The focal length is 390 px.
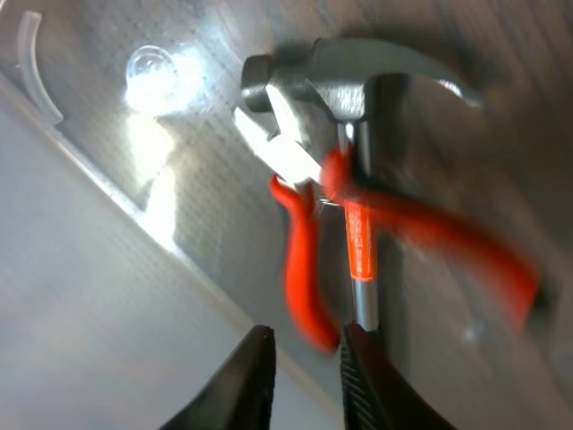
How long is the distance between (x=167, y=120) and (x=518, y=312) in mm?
153

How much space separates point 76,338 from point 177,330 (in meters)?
0.061

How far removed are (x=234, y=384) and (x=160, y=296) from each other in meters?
0.130

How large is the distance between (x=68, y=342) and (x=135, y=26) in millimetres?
169

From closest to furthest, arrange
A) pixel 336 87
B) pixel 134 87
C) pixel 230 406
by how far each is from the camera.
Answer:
pixel 230 406, pixel 336 87, pixel 134 87

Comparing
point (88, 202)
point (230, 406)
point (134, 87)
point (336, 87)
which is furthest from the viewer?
point (88, 202)

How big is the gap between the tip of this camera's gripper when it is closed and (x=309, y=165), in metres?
0.060

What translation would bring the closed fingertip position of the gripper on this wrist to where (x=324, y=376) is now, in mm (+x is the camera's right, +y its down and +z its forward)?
(15, 44, 91)

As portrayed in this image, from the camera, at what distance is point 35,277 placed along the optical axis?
0.636 feet

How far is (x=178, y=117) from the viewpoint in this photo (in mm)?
141

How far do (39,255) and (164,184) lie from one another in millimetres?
80

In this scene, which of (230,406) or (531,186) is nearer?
(230,406)

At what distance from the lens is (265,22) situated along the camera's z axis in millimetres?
121

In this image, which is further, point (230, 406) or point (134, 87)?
point (134, 87)

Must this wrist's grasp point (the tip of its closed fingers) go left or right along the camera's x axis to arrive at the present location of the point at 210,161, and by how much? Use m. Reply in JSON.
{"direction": "left", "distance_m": 0.032}

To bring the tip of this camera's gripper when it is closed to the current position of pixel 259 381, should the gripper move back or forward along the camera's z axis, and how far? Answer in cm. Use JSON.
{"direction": "back", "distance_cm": 1.9}

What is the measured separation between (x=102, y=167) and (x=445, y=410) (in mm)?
187

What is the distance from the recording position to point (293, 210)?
14.1 cm

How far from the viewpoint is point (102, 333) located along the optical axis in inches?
7.98

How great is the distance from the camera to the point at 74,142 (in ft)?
0.510

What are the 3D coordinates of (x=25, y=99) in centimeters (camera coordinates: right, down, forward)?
(-10.0, -4.4, 15.1)

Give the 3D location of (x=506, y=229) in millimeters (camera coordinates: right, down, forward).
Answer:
(78, 5, 134)

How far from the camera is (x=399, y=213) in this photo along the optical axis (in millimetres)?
133

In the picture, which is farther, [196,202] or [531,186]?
[196,202]

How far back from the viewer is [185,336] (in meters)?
0.192

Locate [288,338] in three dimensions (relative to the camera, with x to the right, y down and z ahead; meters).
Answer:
(0.001, 0.057, 0.180)

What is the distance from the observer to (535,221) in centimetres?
13.0
